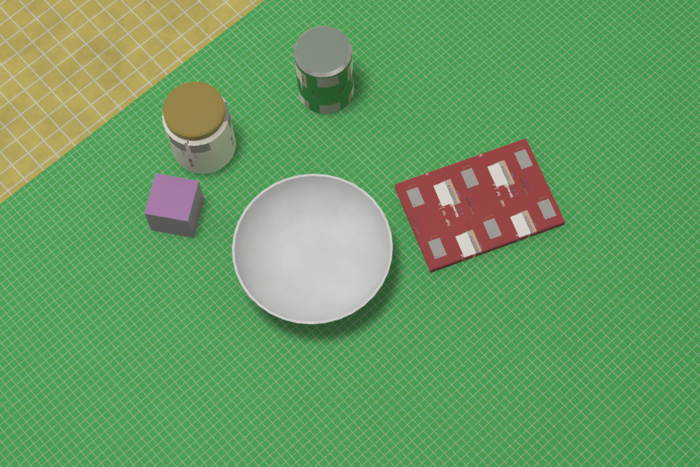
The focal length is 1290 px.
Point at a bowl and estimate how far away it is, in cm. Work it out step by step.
Pixel: (312, 249)
Opposite edges: (257, 304), (367, 194)
Span in pixels = √((367 - 257)² + (304 - 194)²) = 156 px
Actual span ≈ 19.5 cm
Depth = focal length · actual span / span in pixels = 1290 · 19.5 / 156 = 161.2 cm
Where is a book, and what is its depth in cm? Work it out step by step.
Pixel: (478, 205)
Opposite edges: (412, 228), (545, 180)
Span in pixels = √((545 - 412)² + (228 - 180)²) = 141 px
Actual span ≈ 18.4 cm
Depth = focal length · actual span / span in pixels = 1290 · 18.4 / 141 = 168.3 cm
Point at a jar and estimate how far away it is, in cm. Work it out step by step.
Pixel: (198, 128)
Opposite edges: (167, 135), (230, 119)
Span in pixels = √((230 - 167)² + (135 - 119)²) = 65 px
Actual span ≈ 8.1 cm
Depth = focal length · actual span / span in pixels = 1290 · 8.1 / 65 = 160.8 cm
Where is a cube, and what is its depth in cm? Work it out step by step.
Pixel: (174, 205)
Opposite edges: (168, 232), (179, 177)
Span in pixels = √((179 - 168)² + (232 - 177)²) = 56 px
Actual span ≈ 7.3 cm
Depth = focal length · actual span / span in pixels = 1290 · 7.3 / 56 = 168.2 cm
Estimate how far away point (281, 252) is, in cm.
164.1
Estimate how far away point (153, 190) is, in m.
1.620
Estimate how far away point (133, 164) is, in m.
1.696
